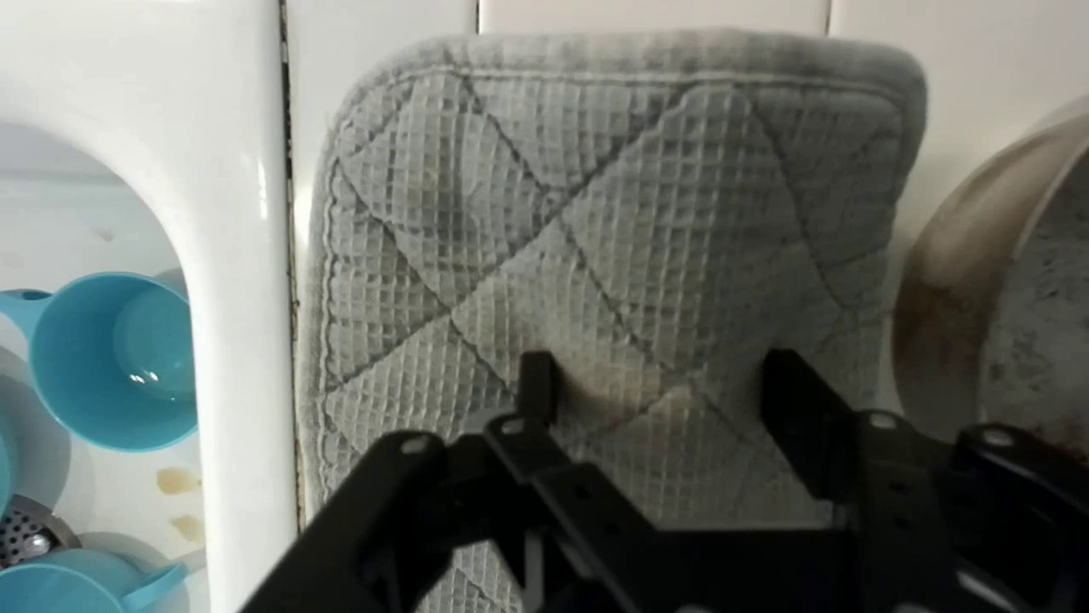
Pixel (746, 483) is 4.6 cm above the counter.
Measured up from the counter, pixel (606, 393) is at 5.4 cm.
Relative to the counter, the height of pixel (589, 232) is 6.3 cm.
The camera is 20.0 cm above the counter.
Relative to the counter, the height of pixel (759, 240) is 6.5 cm.
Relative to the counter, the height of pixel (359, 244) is 4.2 cm.
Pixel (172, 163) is 0.0 cm above the counter.
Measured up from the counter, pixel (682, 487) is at 5.3 cm.
